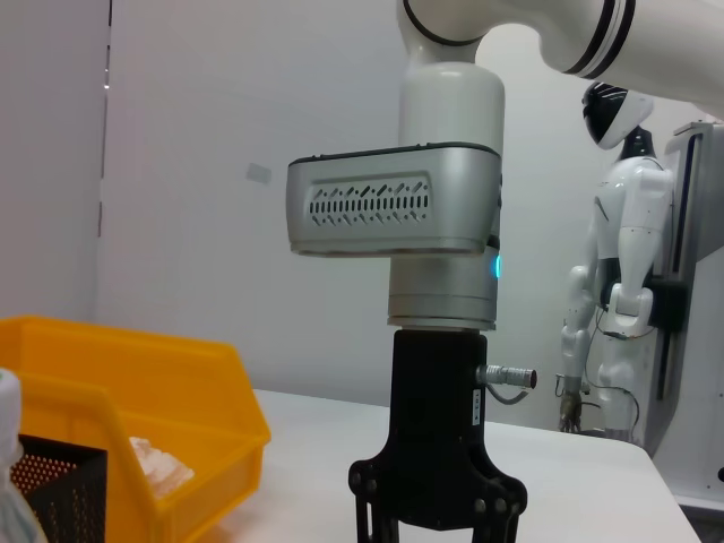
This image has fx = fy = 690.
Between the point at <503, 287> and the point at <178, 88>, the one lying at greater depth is the point at <503, 287>.
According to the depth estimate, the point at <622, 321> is 1.7 metres from the camera.
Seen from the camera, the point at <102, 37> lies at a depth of 0.8 metres.
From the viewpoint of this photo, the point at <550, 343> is 2.5 metres away.
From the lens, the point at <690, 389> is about 2.0 metres away.
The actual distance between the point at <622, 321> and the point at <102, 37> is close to 1.4 metres.
